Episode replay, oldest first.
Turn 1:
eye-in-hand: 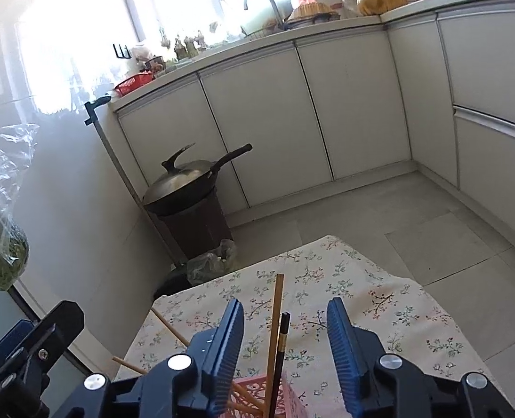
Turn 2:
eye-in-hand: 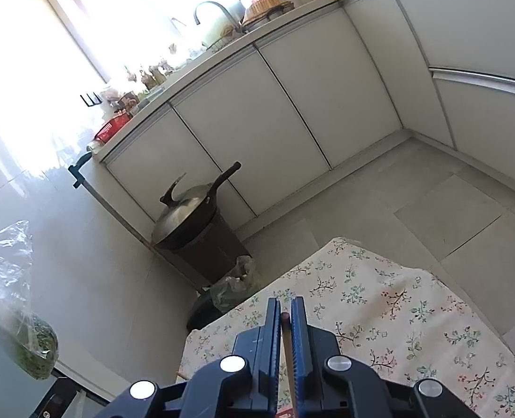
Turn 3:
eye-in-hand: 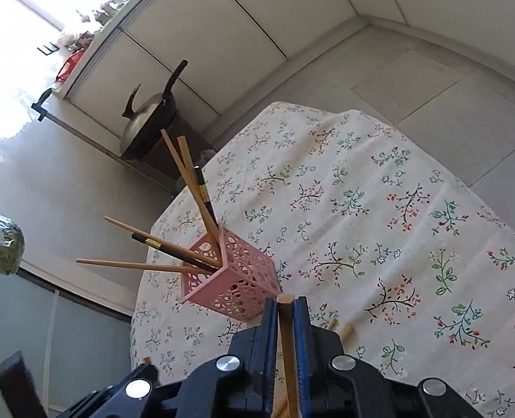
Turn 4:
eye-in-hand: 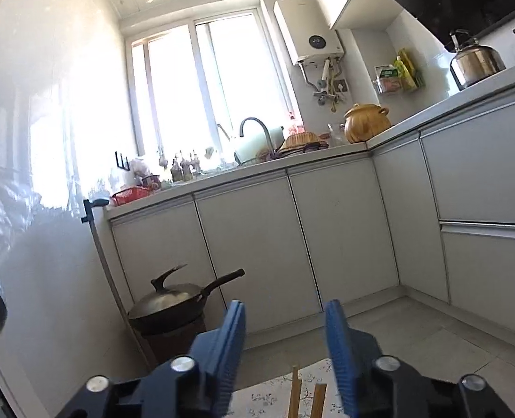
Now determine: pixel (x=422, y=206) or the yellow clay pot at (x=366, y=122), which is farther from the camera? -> The yellow clay pot at (x=366, y=122) is the farther one.
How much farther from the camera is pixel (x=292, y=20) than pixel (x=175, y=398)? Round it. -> About 1.58m.
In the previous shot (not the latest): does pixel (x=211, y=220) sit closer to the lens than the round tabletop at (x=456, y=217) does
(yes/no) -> No.
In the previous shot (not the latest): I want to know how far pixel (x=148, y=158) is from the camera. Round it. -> Pixel (x=148, y=158) sits about 1.08m away.
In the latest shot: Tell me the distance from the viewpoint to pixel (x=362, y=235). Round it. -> Roughly 1.24m from the viewpoint.
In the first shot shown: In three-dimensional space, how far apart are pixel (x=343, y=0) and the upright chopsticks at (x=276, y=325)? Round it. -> Looks like 1.66m.
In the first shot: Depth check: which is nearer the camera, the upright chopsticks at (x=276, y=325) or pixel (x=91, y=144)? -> The upright chopsticks at (x=276, y=325) sits closer.
